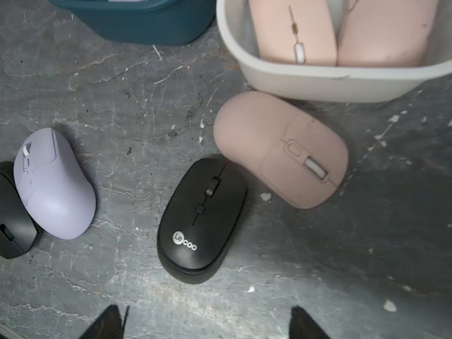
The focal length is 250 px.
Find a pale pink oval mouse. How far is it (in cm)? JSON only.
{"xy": [268, 137], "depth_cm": 17.7}
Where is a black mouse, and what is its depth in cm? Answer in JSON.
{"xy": [203, 210], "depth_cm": 18.9}
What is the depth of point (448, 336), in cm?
16.7
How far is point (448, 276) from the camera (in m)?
0.171
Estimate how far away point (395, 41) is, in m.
0.163
